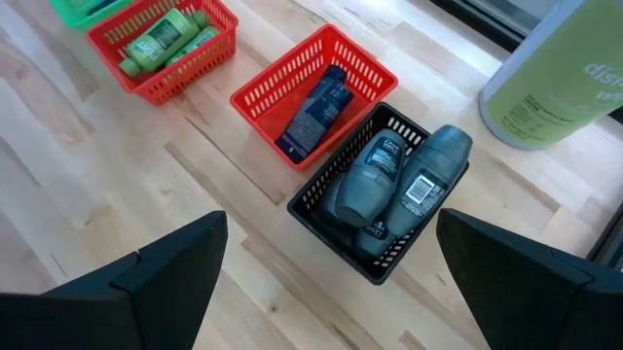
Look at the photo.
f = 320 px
Determine the distance from the surface at (x=384, y=168) to the surface at (x=109, y=332). In cm, please. Round it.
Answer: 25 centimeters.
Determine the distance from the surface at (x=125, y=235) to the surface at (x=123, y=205). In cm, please. Round it.
Answer: 4 centimeters.
Determine the distance from the surface at (x=505, y=288) to the surface at (x=402, y=161). In cm, please. Round it.
Answer: 23 centimeters.
Which sits closer to the camera, the surface at (x=505, y=288) or the surface at (x=233, y=137), in this frame?
Answer: The surface at (x=505, y=288).
From where this photo was taken, how far away is the surface at (x=384, y=168) (cm)? Round it.
Answer: 28 centimeters.
Looking at this photo, is the surface at (x=402, y=161) or the surface at (x=123, y=205) farther from where the picture was taken?
Answer: The surface at (x=123, y=205).
In this picture, how far from the camera is the surface at (x=109, y=332) (cm)? Round it.
Answer: 5 centimeters.
